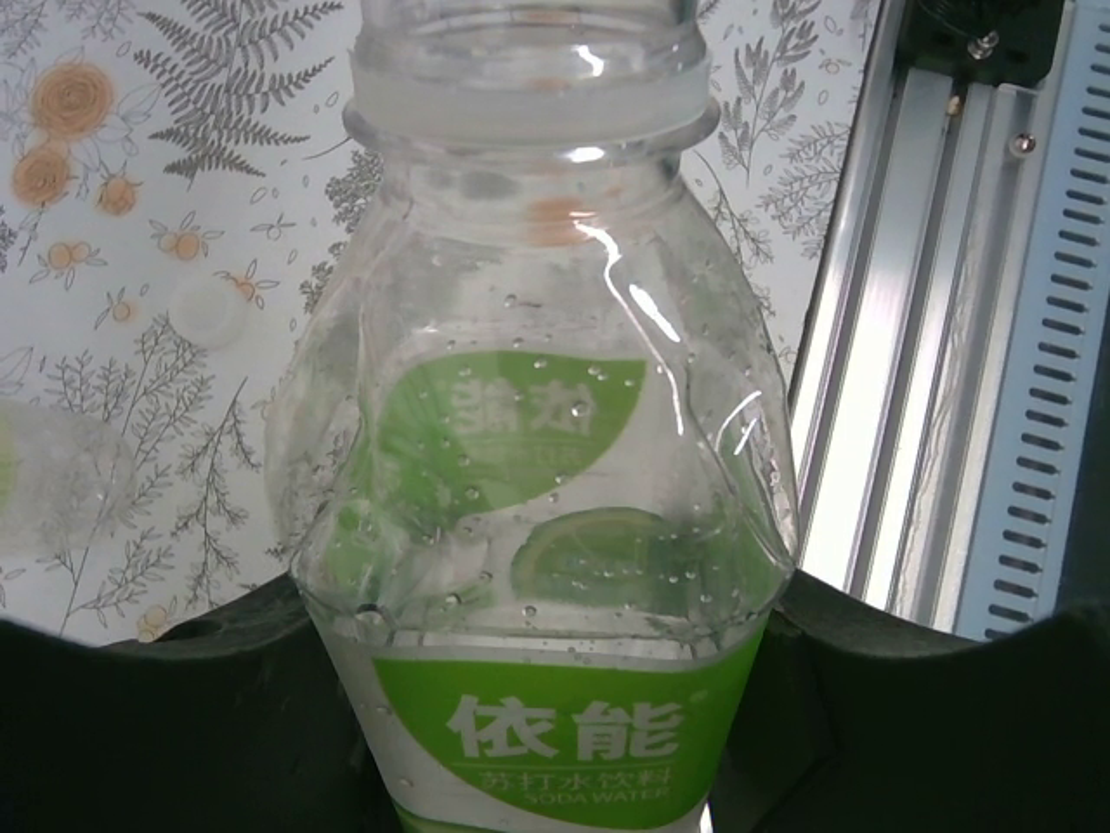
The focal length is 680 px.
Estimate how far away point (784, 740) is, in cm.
7.5
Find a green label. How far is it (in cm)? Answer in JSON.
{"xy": [595, 747], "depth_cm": 7.6}
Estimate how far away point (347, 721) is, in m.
0.084
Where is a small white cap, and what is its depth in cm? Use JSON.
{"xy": [205, 304], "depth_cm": 31.6}
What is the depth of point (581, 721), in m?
0.074
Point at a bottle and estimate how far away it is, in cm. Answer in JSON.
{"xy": [66, 472], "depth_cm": 30.5}
